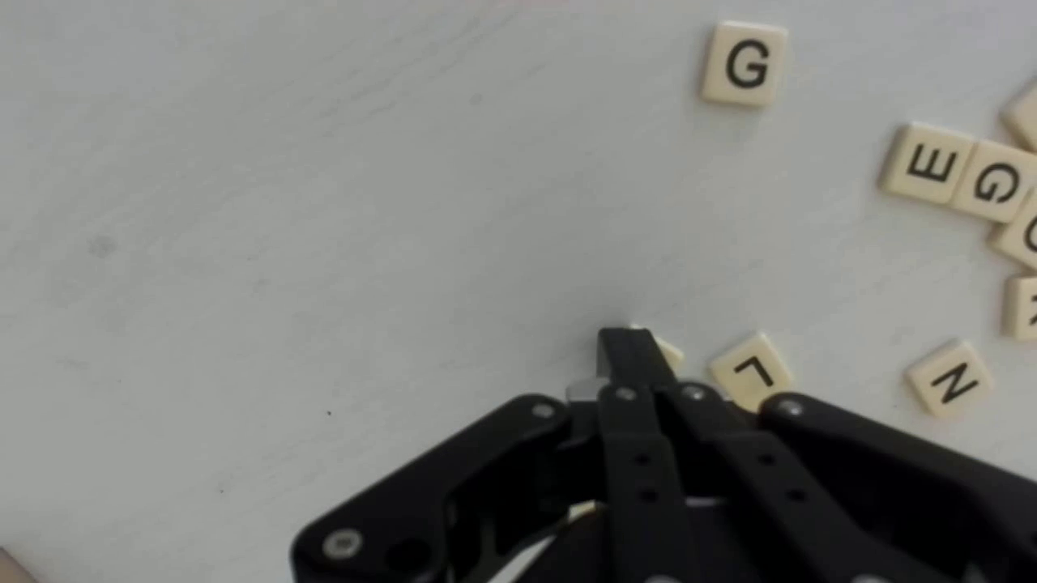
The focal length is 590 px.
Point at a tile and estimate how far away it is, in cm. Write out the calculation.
Position in the image: (747, 49)
Endpoints: (707, 58), (782, 69)
Size in pixels = √((782 - 707)² + (69 - 58)²) = 76 px
Real size ≈ 1.9 cm
Depth = focal length × real size / size in pixels = 590 × 1.9 / 76 = 14.8 cm
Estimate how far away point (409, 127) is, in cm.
15.8
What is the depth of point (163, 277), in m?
0.169
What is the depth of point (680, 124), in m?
0.158
